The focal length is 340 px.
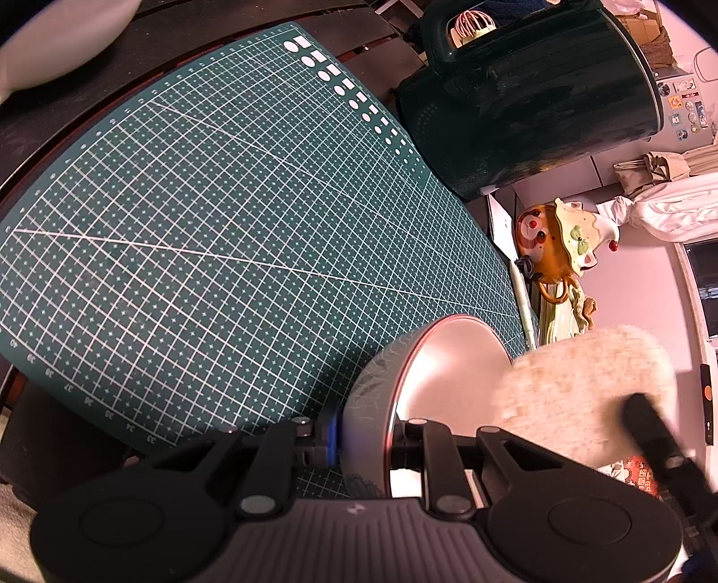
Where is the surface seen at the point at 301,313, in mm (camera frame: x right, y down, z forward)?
(-26, -4, 147)

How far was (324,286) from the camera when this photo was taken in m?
0.157

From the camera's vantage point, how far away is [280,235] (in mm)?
144

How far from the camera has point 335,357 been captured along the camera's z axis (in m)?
0.156

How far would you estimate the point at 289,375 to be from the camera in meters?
0.139

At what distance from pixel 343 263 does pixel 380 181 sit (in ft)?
0.222

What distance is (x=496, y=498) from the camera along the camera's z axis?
0.222 feet

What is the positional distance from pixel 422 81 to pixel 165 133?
21.5cm

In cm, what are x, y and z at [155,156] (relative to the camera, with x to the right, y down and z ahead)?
(-8.4, -6.7, 10.5)

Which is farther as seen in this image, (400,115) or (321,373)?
(400,115)

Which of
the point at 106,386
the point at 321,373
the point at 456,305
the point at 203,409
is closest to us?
the point at 106,386

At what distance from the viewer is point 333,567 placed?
0.135ft

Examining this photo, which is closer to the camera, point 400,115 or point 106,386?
point 106,386

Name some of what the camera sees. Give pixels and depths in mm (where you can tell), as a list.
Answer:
- dark green kettle (529,99)
- round white sponge (583,391)
- green cutting mat (225,224): 126 mm
- bowl (449,371): 175 mm

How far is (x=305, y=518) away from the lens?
53 mm

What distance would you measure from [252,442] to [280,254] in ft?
0.275

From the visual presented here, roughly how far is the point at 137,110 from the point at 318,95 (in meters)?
0.111

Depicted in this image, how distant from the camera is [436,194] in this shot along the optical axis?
9.36 inches
